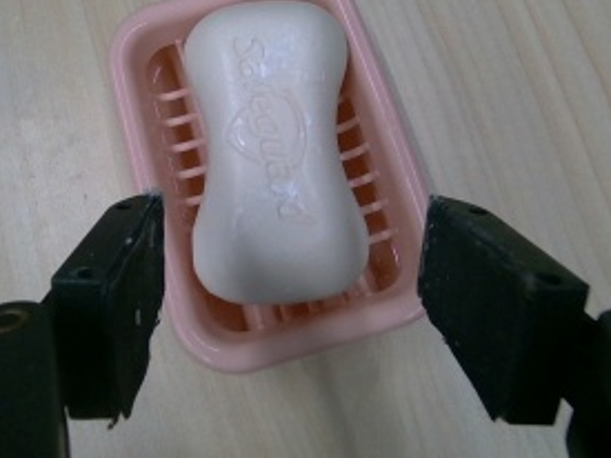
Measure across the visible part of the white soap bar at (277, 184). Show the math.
True size ≈ 8.8 cm
Edge pixels: (267, 0), (284, 304)
Size in the image = √((284 − 267)² + (304 − 0)²) = 304 px
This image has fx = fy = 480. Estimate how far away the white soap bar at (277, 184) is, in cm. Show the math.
Distance from the camera = focal length × true size / size in the image = 480 × 8.8 / 304 = 13.9 cm
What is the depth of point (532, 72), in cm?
18.3
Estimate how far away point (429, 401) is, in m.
0.16
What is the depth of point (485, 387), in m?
0.08
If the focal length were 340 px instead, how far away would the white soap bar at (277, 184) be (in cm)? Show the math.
Distance from the camera = focal length × true size / size in the image = 340 × 8.8 / 304 = 9.8 cm
